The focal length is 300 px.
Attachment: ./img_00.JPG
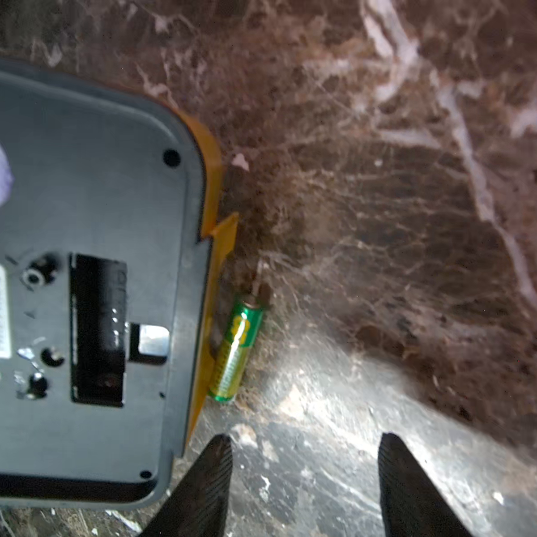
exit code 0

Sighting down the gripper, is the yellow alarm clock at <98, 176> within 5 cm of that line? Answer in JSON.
{"value": false}
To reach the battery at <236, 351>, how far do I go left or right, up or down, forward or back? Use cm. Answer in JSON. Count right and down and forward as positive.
{"right_cm": -2.9, "down_cm": -0.3, "forward_cm": 4.0}
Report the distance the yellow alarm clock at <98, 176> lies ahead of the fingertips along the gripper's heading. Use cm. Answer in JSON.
{"value_cm": 2.1}
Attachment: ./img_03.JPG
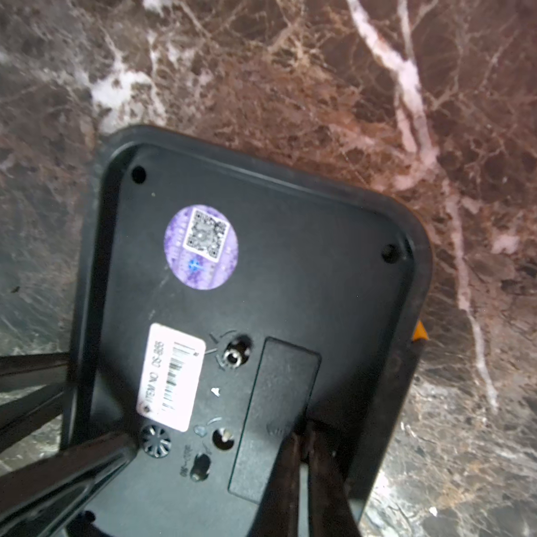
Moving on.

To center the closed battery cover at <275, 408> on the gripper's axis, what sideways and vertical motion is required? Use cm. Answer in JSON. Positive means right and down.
{"right_cm": -0.9, "down_cm": -1.1}
